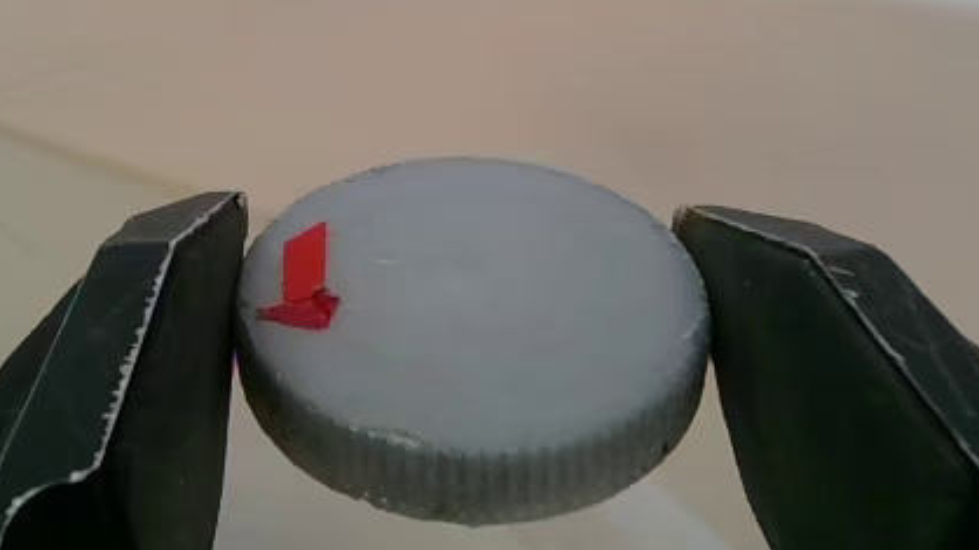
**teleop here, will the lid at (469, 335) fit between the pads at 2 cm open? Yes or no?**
No

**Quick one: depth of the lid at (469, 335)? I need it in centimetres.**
8.5 cm

